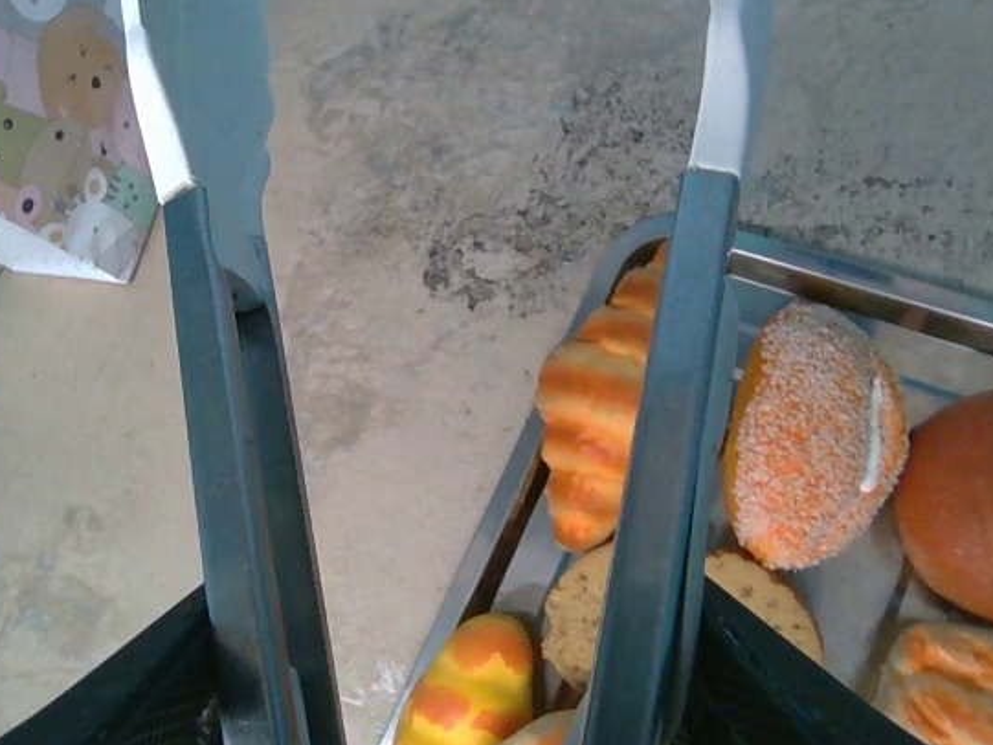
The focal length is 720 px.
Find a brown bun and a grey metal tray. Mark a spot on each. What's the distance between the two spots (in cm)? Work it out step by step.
Brown bun: at (964, 490), depth ~ 26.4 cm
Grey metal tray: at (955, 344), depth ~ 31.5 cm
Difference in the image plane ~ 6.5 cm
Depth difference = 31.5 - 26.4 = 5.1 cm
Straight-line distance = sqrt(difference in the image plane**2 + depth difference**2) = sqrt(6.5**2 + 5.1**2) = 8.3 cm
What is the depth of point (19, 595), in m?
0.43
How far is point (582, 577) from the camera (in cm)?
31.5
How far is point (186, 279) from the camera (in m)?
0.09
